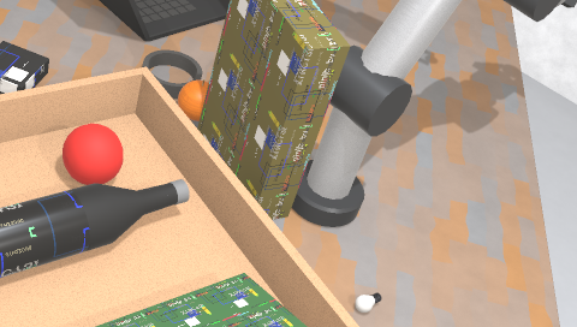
the surface at (108, 244) camera distance - 1131 millimeters
the bottle at (45, 230) camera distance - 1032 millimeters
the surface at (209, 53) camera distance - 1495 millimeters
the surface at (40, 89) camera distance - 1202 millimeters
the surface at (261, 147) camera distance - 1173 millimeters
the surface at (81, 5) camera distance - 1502 millimeters
